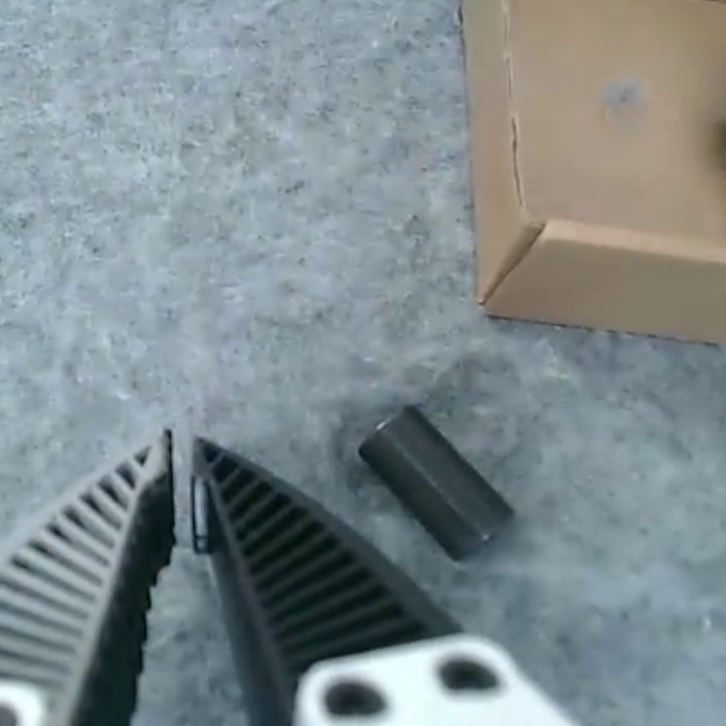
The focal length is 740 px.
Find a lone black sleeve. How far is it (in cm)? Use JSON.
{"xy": [438, 481], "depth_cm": 16.1}
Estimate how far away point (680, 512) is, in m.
0.172
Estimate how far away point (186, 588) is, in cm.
16.0
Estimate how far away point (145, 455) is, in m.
0.119
